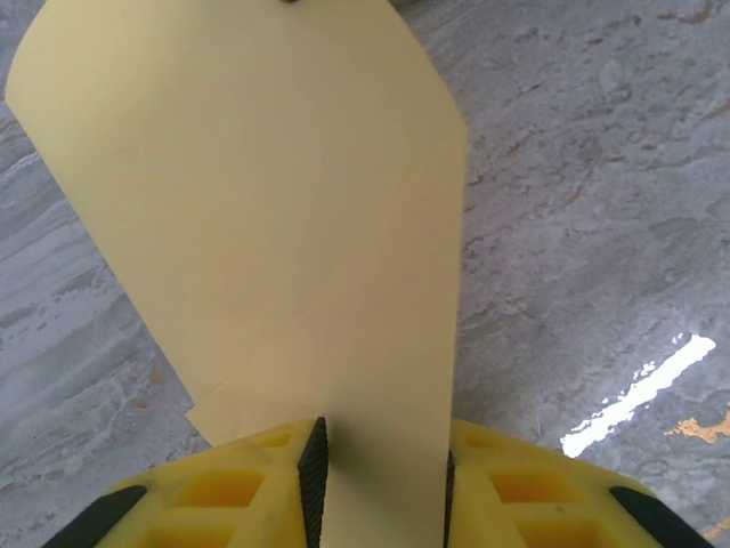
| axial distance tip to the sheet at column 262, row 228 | 3.3 centimetres |
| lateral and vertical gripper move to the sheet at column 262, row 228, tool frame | Left by 2.8 centimetres; up by 3.5 centimetres |
